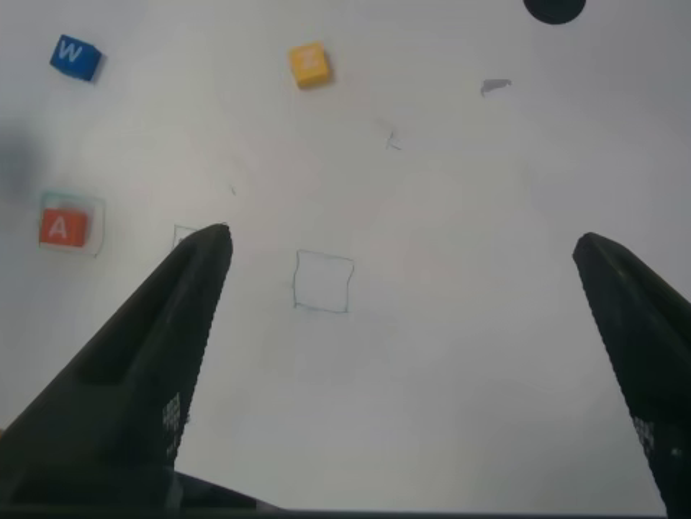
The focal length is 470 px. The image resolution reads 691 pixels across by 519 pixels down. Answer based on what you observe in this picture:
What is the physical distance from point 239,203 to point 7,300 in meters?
0.221

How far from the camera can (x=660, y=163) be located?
403mm

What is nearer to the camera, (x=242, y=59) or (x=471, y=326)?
(x=471, y=326)

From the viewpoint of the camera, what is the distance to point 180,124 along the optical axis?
42.6 centimetres

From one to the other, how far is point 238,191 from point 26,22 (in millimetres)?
252

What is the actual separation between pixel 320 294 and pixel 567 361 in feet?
0.730

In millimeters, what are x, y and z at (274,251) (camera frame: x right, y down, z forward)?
(-62, -7, 414)

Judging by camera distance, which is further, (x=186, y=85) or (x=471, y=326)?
(x=186, y=85)

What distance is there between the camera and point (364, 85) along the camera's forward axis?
1.382 ft

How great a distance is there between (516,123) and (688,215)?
0.569 feet

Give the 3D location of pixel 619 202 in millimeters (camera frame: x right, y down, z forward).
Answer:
(243, -50, 402)

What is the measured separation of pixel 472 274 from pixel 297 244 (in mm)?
156

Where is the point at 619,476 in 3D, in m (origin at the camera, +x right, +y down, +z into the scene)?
(0.235, 0.186, 0.385)

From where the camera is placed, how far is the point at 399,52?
1.384 ft

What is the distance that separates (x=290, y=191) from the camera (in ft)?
1.368

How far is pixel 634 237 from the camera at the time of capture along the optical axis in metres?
0.399

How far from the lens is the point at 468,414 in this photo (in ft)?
1.296

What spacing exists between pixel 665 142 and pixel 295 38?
34.6 cm

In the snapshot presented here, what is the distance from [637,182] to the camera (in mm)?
403

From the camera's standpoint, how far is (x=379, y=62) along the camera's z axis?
1.384 ft
